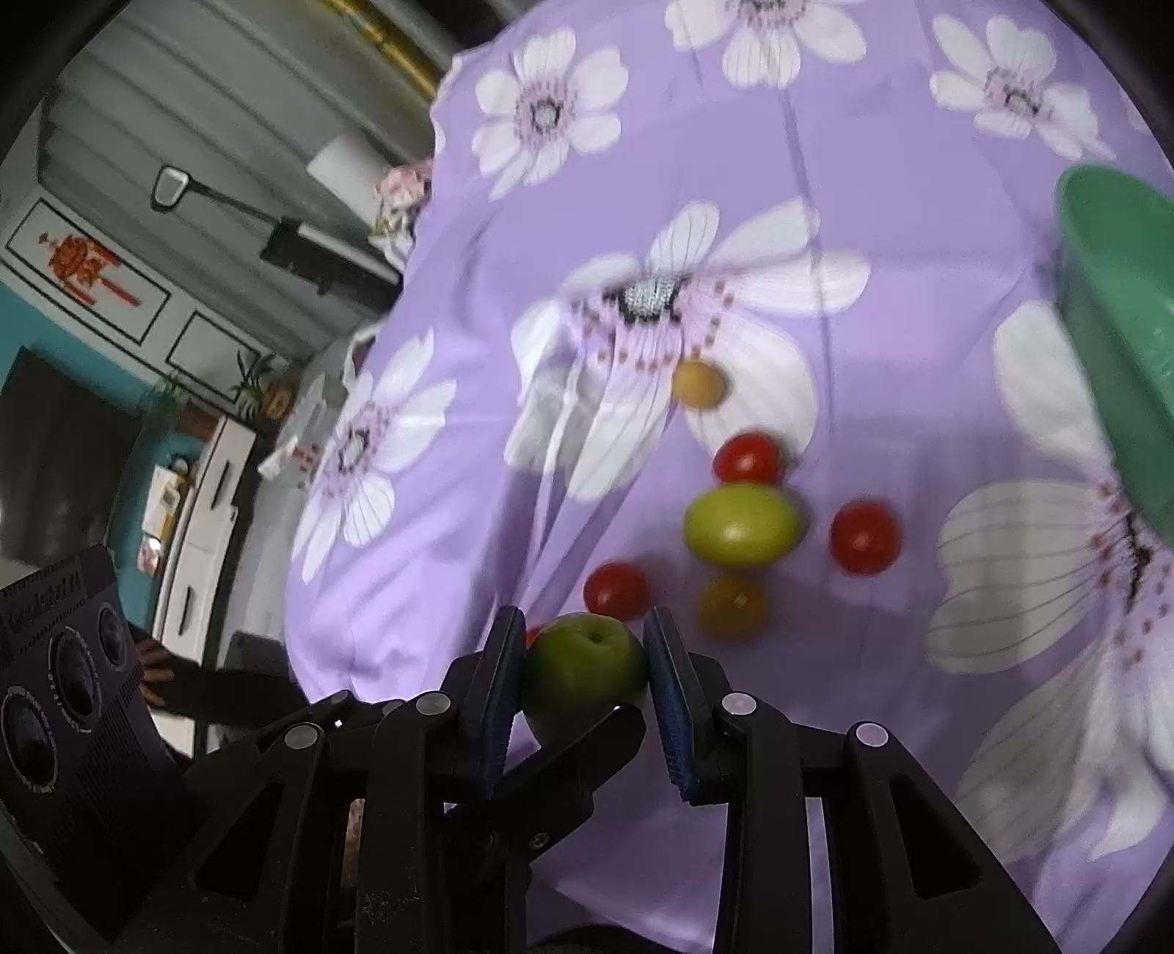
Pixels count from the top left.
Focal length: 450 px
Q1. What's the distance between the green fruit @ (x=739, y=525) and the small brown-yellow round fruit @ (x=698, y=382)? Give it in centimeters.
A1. 8

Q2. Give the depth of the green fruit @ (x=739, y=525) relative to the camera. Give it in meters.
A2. 0.16

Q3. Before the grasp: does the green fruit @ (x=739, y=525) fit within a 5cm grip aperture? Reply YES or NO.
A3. YES.

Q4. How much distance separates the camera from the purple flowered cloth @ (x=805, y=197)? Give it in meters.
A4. 0.23

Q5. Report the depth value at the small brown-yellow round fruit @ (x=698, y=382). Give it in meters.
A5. 0.21

